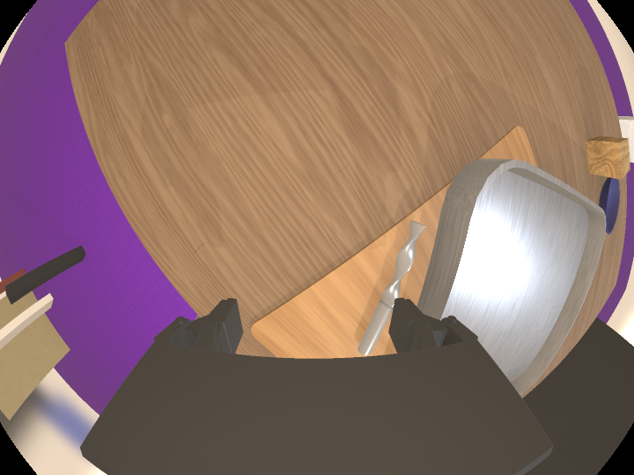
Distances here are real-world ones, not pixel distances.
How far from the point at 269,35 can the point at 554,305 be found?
376 millimetres

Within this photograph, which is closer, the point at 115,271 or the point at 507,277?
the point at 507,277

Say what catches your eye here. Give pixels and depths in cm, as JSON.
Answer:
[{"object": "tray", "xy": [513, 262], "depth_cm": 13.5}]

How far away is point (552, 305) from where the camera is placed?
0.157 meters

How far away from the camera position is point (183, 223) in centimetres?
12.5

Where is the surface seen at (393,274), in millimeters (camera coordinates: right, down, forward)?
(48, 23, 136)

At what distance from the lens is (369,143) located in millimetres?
116

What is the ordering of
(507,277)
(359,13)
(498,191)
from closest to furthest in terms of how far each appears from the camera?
(359,13) → (498,191) → (507,277)

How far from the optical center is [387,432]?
0.109 ft

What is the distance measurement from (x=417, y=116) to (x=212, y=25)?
0.464 feet

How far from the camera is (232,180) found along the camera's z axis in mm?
119

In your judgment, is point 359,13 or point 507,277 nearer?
point 359,13

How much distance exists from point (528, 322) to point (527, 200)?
0.143 meters

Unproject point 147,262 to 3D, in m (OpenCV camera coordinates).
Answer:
(-0.749, 0.111, 0.812)

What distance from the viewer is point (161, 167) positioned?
11.4 cm

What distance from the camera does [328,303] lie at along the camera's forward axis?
14.1 centimetres

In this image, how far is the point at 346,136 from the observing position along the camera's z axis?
0.376 feet

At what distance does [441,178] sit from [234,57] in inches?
5.64
